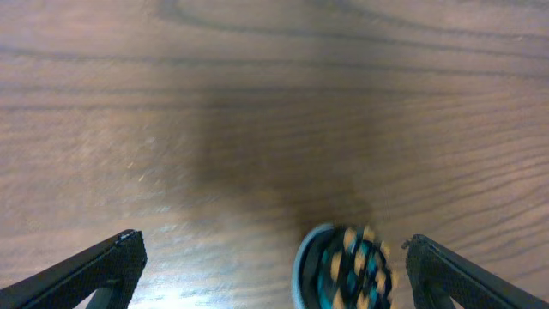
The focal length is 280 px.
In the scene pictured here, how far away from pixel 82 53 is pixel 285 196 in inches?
5.76

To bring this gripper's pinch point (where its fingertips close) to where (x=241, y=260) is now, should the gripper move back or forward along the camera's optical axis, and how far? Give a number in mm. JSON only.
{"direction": "forward", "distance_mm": 60}

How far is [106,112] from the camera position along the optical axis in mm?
160

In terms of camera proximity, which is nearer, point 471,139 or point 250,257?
point 250,257

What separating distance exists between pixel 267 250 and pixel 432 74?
15.4 cm

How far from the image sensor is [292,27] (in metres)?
0.177

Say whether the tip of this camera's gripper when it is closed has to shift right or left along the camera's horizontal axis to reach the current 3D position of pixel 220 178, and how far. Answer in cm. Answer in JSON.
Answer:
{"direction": "left", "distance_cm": 3.0}

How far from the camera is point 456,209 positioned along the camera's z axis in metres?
0.169

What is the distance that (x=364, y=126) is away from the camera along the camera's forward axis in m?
0.172

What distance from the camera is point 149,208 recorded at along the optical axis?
15.4cm

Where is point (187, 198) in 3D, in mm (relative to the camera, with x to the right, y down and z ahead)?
(-48, 26, 157)

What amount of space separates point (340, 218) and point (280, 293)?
0.053m

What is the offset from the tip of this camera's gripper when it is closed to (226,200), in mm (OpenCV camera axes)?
(-26, -8, 64)

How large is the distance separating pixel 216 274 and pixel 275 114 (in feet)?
0.317

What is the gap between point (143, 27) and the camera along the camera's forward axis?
0.168m

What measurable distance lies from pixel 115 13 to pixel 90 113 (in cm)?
6.4

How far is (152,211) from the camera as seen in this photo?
6.08 inches

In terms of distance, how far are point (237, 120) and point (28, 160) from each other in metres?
0.117

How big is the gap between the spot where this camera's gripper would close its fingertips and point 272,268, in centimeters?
6.7

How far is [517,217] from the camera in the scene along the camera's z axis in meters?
0.172

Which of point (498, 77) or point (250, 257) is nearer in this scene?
point (250, 257)

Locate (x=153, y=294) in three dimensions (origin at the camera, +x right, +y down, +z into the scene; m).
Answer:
(-0.063, 0.076, 0.148)

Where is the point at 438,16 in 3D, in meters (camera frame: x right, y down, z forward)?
(0.113, -0.093, 0.187)

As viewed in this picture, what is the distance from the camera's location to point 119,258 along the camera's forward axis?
0.270 feet
